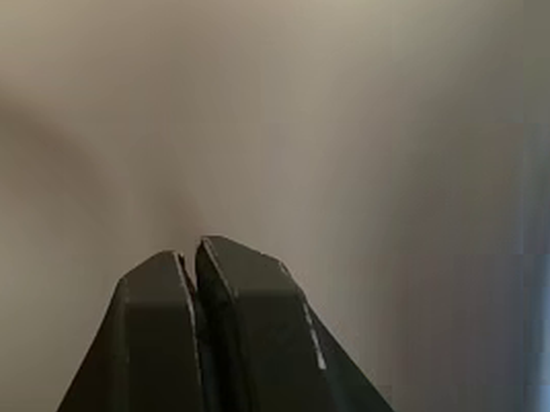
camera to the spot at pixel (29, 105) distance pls 107 millimetres
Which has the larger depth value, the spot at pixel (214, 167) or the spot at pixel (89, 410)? the spot at pixel (214, 167)
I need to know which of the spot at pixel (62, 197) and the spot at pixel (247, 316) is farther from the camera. the spot at pixel (62, 197)
